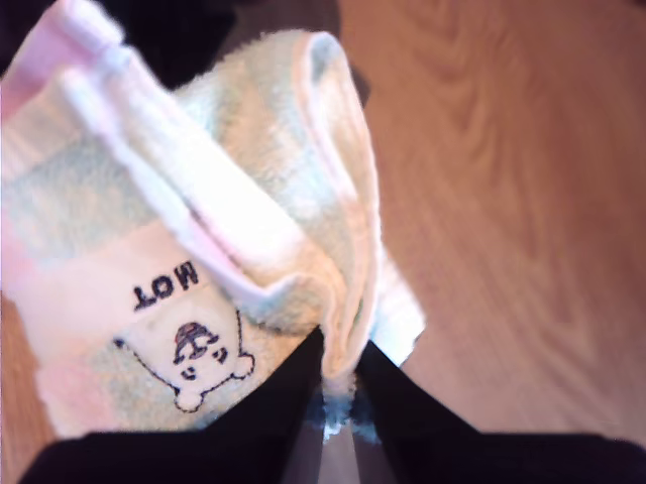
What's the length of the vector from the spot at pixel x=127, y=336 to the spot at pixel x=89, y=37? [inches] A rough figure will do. Somewhere around 3 in.
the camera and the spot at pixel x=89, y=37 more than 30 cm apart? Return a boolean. false
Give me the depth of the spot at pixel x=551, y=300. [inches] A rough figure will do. 9 in or so.
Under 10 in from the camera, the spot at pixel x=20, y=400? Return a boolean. true
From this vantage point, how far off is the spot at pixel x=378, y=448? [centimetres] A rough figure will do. Depth: 9 cm.
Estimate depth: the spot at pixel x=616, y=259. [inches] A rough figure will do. I'd say 9 in.
